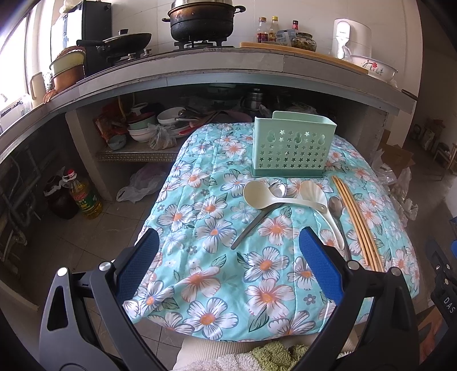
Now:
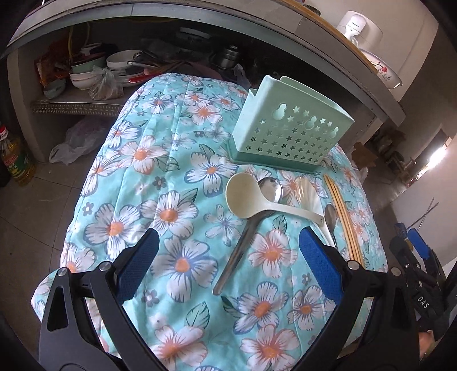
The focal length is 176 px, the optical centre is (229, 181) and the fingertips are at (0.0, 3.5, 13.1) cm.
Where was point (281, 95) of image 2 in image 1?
[268, 126]
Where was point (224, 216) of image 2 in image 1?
[244, 208]
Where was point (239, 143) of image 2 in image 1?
[254, 163]
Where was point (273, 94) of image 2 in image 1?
[262, 127]
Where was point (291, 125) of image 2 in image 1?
[284, 143]
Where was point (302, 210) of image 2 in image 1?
[304, 200]
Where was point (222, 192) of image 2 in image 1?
[243, 194]
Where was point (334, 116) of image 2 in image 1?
[315, 127]
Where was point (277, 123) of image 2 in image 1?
[273, 145]
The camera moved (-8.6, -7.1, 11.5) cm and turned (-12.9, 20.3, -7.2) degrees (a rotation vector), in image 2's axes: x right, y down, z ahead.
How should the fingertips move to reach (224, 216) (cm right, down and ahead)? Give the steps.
Same point in image 1: (244, 208)
Lens distortion: small
Without the rotation = (244, 208) rotated by (12.9, -20.3, 7.2) degrees = (179, 166)
Shift in y = 166 − 216 = -50 px
Pixels from centre = 166 − 181 = -15 px
Depth = (focal length × move down − pixels from centre × move ahead) / shift = (176 × (-7.1) − (-15) × 11.5) / (-50) = (-1249.6 − (-172.5)) / (-50) = -1077.1 / (-50) = 21.5 cm
Right of the camera = (x − centre x) × depth / focal length = (224 − 229) × 21.5 / 176 = -0.6 cm
Down from the camera = (y − centre y) × depth / focal length = (216 − 181) × 21.5 / 176 = 4.3 cm
Offset = (right, down, depth) − fingertips = (-0.6, 4.3, 21.5) − (0.0, 3.5, 13.1) = (-0.6, 0.8, 8.4) cm
Would the fingertips close on that exact spot? no
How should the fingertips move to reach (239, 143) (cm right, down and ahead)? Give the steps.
Same point in image 1: (254, 163)
Lens distortion: small
Without the rotation = (254, 163) rotated by (12.9, -20.3, 7.2) degrees = (195, 120)
Shift in x = 195 − 239 = -44 px
Pixels from centre = 195 − 229 = -34 px
Depth = (focal length × move right − pixels from centre × move ahead) / shift = (176 × (-8.6) − (-34) × 11.5) / (-44) = (-1513.6 − (-391)) / (-44) = -1122.6 / (-44) = 25.5 cm
Right of the camera ≈ 1.5 cm
Down from the camera ≈ -5.7 cm
Offset = (right, down, depth) − fingertips = (1.5, -5.7, 25.5) − (0.0, 3.5, 13.1) = (1.5, -9.2, 12.4) cm
Would the fingertips close on that exact spot? no
